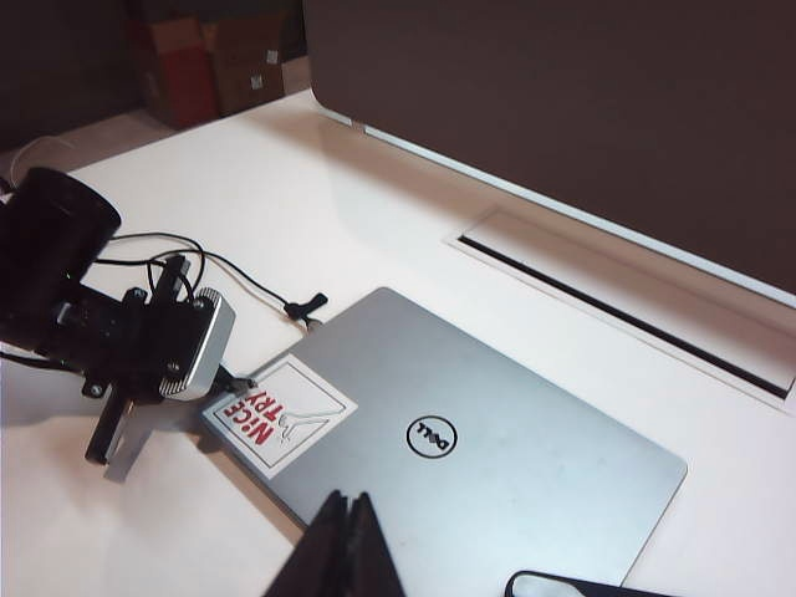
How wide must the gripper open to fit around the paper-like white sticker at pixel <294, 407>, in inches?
3.5 inches.

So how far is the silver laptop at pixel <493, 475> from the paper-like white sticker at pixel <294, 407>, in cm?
17.0 centimetres.

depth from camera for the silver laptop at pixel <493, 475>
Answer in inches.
16.6 inches.

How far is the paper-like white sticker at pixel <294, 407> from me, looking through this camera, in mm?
469 millimetres.

